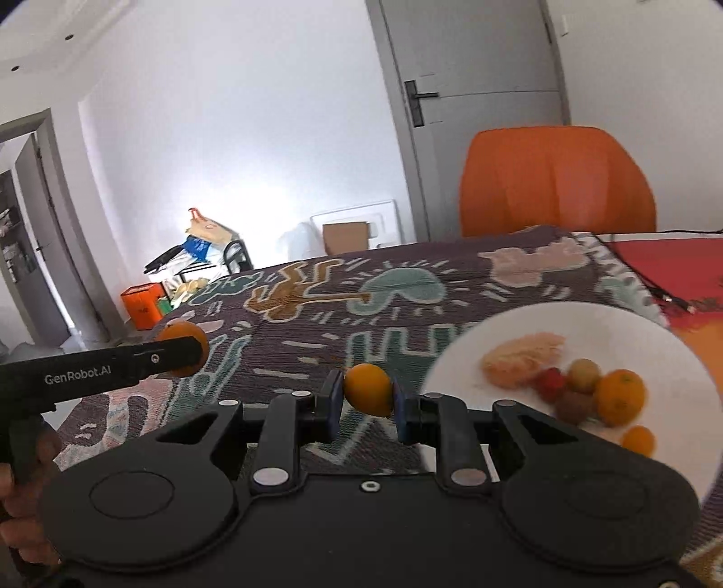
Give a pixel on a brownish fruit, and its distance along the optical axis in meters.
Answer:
(574, 406), 0.177 meters

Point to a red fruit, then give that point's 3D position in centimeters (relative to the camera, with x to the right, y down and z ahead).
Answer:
(551,382), at (12.0, 5.6, 19.7)

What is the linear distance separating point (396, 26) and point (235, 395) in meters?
1.677

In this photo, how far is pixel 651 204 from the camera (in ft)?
1.725

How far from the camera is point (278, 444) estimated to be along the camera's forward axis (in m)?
0.068

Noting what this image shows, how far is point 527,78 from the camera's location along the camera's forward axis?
1237mm

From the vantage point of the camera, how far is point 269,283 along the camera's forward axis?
508 mm

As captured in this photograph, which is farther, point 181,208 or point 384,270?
point 181,208

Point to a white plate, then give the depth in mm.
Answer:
(642, 335), 194 mm

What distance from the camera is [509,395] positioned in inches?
8.60

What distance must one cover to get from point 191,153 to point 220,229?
517 mm

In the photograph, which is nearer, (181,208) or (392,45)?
(392,45)

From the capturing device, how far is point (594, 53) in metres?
0.829

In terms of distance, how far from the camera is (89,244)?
1930 millimetres

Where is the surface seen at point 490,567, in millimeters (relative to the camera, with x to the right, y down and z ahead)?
(17, 38, 34)

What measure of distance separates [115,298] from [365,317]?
2751 millimetres

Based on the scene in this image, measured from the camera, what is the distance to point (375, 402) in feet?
0.392

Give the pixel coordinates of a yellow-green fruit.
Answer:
(584, 374)

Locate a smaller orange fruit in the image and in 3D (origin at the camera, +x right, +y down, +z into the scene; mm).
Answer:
[368,390], at (-1, 33, 120)

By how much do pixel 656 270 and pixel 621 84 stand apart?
982mm

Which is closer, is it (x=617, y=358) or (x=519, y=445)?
(x=519, y=445)

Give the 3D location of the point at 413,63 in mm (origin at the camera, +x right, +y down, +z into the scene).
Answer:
(196, -1108, 1299)
